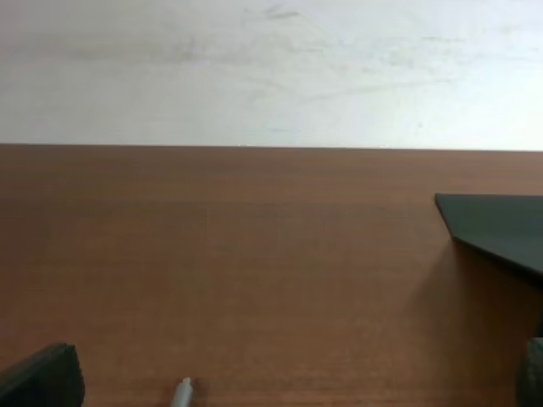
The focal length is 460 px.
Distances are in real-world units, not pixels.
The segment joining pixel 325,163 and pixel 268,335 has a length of 30.4 centimetres.
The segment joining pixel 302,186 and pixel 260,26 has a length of 20.6 centimetres.
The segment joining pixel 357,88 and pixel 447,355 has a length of 37.8 centimetres.
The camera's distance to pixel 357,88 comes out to 59.5 centimetres.
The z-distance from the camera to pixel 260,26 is 56.6 centimetres.
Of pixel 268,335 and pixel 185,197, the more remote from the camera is pixel 185,197.
